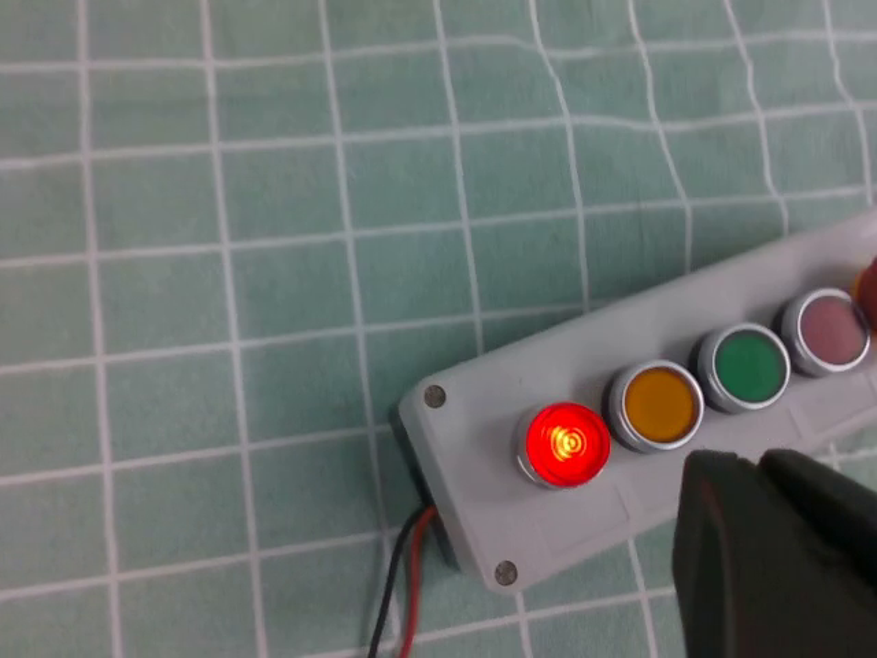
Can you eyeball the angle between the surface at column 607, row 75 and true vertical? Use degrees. 90 deg
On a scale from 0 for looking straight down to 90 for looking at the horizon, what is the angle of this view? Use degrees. 17 deg
